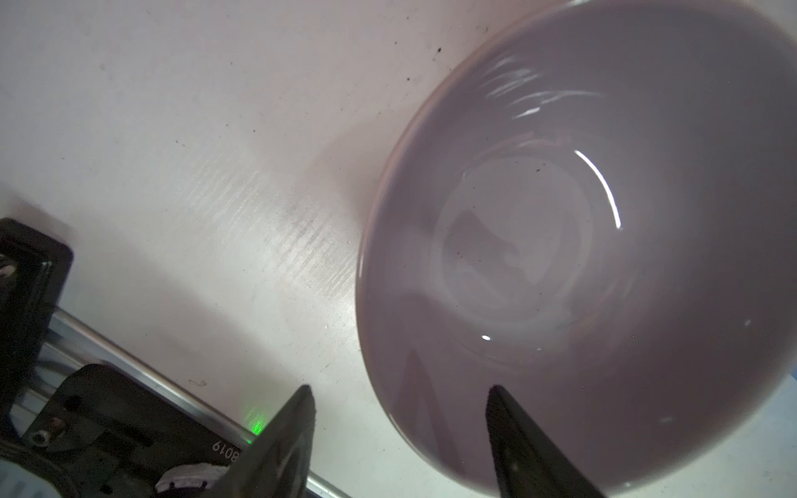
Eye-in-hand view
Operator: what sideways move puts the gripper in line with the lavender bowl located at (561, 258)?
Robot: 9.1 cm right or so.
Operator: How much does the wrist need to advance for the fingertips to be even with the lavender bowl located at (561, 258)?
Robot: About 7.3 cm, forward only.
Operator: In the robot's wrist image, does the tool tip move up or down to aim at the lavender bowl located at (561, 258)?
Robot: It has to go up to point at the lavender bowl located at (561, 258).
